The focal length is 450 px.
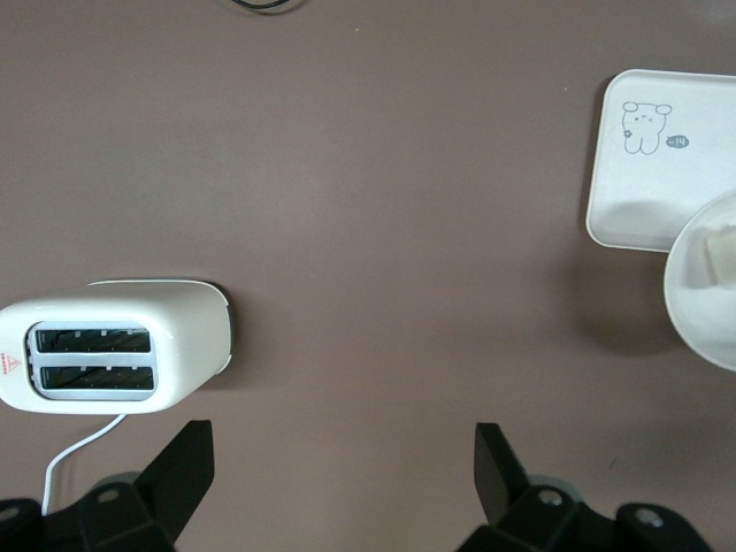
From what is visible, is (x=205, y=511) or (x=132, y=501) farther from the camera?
(x=205, y=511)

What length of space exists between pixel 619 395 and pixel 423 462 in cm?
28.5

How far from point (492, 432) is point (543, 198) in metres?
0.504

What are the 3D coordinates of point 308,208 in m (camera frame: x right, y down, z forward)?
(-0.084, -0.097, 0.600)

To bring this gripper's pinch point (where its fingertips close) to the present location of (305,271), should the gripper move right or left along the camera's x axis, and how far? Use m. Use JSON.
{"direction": "left", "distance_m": 0.080}

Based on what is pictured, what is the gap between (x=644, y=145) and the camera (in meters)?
0.560

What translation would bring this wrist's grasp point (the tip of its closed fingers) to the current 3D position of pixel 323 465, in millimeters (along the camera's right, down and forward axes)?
(-59, 204, 478)

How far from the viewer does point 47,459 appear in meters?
0.664

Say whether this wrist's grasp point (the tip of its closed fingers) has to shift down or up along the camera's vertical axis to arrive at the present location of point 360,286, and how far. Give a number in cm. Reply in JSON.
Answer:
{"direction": "up", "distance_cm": 5.4}

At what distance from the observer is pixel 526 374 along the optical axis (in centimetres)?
61.0

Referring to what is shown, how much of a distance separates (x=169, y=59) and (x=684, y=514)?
3.087 ft

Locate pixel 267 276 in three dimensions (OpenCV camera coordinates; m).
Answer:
(-0.143, -0.006, 0.614)

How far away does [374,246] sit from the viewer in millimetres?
601

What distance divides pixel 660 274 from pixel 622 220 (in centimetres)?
9.0

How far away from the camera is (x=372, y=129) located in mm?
583

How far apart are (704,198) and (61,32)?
0.867 metres

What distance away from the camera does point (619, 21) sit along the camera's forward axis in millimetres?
550

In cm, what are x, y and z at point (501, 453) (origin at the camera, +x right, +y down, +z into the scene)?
(3.7, 5.0, 12.7)

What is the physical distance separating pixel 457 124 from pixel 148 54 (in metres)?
0.418

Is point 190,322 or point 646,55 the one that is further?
point 646,55

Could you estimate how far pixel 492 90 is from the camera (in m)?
0.568

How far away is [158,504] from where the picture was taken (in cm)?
11.4

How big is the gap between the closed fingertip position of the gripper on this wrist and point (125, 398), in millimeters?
433

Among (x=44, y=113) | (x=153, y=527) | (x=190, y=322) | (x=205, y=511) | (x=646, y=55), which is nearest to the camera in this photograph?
(x=153, y=527)

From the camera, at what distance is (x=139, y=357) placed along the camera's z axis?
49.2 centimetres

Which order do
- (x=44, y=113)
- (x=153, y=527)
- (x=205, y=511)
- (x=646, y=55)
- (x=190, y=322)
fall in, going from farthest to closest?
(x=205, y=511)
(x=44, y=113)
(x=646, y=55)
(x=190, y=322)
(x=153, y=527)
